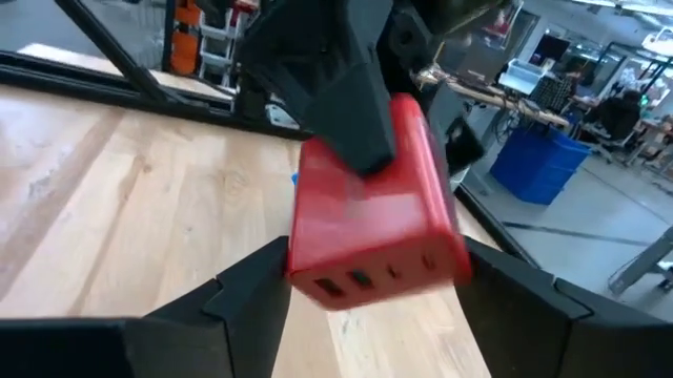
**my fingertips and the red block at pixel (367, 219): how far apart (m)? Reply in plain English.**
Around 0.023 m to the red block at pixel (367, 219).

